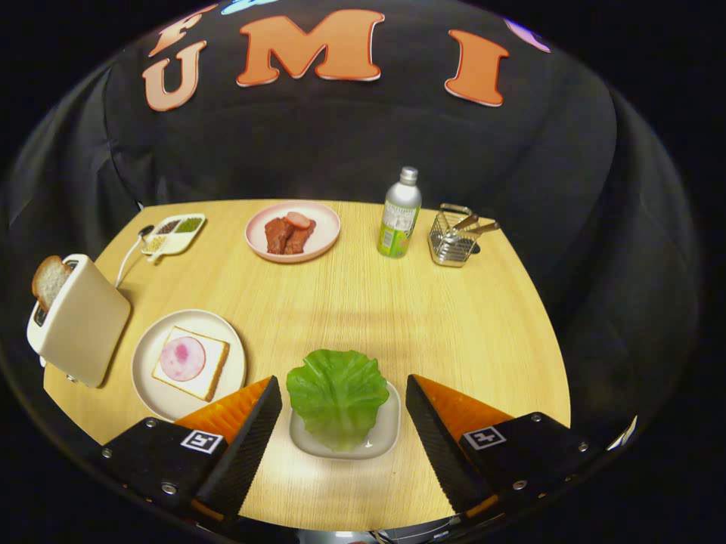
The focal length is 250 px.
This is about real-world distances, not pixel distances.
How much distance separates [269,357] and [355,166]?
57.8cm

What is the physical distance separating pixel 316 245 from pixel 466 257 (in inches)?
11.93

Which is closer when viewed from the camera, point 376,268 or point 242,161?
point 376,268

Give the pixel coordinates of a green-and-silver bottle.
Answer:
(398,213)

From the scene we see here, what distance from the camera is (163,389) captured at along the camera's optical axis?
0.233 metres

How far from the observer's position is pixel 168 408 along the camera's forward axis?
0.696 ft

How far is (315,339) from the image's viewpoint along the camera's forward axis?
0.344m

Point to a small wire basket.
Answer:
[453, 236]

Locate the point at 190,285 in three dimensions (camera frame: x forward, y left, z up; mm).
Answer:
(395, 332, -26)

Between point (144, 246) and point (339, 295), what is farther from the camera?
point (144, 246)

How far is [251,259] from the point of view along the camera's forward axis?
0.460 meters

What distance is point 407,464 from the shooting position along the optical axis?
0.695ft

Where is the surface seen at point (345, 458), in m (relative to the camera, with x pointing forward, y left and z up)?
(0.214, 0.015, -0.254)

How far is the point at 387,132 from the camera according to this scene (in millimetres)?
543

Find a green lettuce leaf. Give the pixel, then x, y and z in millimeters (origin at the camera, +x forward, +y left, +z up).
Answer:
[338,395], at (164, 17, -106)

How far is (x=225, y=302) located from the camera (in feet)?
1.233

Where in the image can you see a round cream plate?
(155, 384)

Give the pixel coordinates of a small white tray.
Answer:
(388, 435)

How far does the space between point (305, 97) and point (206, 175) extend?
48.0 cm

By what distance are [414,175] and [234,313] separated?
0.387 meters

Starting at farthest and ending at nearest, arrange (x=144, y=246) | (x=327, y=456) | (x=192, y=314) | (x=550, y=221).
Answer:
(x=550, y=221), (x=144, y=246), (x=192, y=314), (x=327, y=456)

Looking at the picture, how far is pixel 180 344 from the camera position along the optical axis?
281 millimetres

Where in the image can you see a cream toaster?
[84,321]
